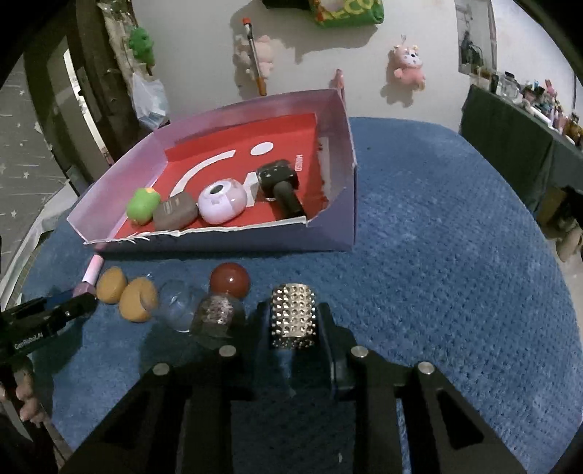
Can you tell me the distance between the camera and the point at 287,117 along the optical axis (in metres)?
0.272

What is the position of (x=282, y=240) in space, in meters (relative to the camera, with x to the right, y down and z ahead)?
(-0.006, -0.008, 0.145)

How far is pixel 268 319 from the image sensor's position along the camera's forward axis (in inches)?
4.36

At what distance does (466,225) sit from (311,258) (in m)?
0.140

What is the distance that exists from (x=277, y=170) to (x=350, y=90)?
1.103m

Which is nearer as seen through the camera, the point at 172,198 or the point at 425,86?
the point at 172,198

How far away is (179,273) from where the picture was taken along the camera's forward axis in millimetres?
168

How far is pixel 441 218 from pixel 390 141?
15.9cm

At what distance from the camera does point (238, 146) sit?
29.9 cm

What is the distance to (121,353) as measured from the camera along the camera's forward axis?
12.7cm

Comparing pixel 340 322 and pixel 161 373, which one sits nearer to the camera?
pixel 161 373

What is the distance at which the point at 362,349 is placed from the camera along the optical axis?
3.10 inches

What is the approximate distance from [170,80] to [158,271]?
4.624ft

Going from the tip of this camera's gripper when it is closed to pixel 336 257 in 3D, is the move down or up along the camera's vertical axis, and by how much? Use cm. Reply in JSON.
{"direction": "up", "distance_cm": 3.3}

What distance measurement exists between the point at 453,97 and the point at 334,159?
1273 mm

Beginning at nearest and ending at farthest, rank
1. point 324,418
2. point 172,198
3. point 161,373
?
point 161,373 < point 324,418 < point 172,198

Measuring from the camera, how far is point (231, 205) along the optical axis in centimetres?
18.1

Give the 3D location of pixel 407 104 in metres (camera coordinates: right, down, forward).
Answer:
(0.628, -0.811, 0.897)

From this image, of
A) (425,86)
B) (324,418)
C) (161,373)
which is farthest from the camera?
(425,86)

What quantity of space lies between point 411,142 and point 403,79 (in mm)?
905

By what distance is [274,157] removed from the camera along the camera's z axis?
256 millimetres

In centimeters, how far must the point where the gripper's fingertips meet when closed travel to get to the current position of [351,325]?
3.4

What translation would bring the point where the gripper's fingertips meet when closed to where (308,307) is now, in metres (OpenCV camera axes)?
(0.007, -0.008, -0.013)

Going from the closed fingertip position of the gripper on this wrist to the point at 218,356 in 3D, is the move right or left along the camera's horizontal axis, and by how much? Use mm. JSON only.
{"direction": "left", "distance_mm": 29}

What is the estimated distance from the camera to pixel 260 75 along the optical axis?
2.636ft

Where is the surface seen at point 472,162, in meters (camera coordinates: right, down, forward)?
(0.244, -0.123, 0.211)

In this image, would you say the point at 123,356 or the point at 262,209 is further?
the point at 262,209
